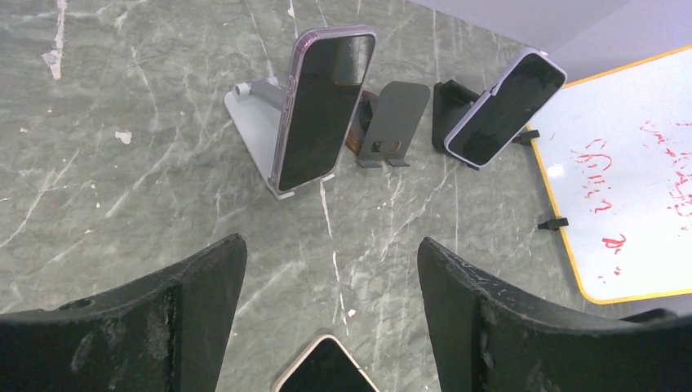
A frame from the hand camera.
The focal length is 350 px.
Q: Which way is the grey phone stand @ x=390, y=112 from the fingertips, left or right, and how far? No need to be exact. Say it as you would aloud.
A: right by five centimetres
